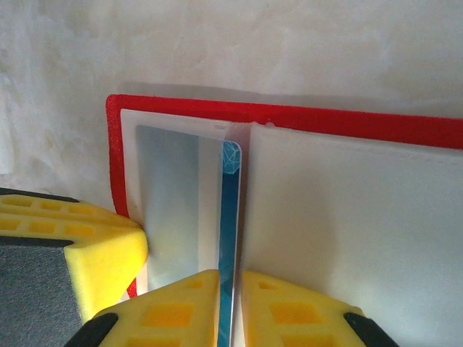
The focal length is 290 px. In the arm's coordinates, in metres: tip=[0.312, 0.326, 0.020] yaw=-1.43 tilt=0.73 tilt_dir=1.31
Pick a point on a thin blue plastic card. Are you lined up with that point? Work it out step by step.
Thin blue plastic card: at (230, 210)
Where the gripper would land if lowered straight down: (234, 283)
Offset right in the image ≈ -0.001 m
Offset up in the image ≈ 0.025 m
Image right, in the arm's axes = (cos(yaw), sin(yaw)) = (cos(-1.43), sin(-1.43)) = (0.140, -0.990)
Image up, in the arm's axes = (-sin(yaw), cos(yaw)) = (0.990, 0.140)
Move = offset right × image right + offset up × image up = -0.001 × (0.140, -0.990) + 0.025 × (0.990, 0.140) = (0.025, 0.004) m
Target = tip + move = (0.312, 0.326) + (0.025, 0.004) = (0.337, 0.330) m
Distance to move = √(0.025² + 0.004²) = 0.025 m
Lined up (within 0.02 m)? 0.025 ≥ 0.02, so no
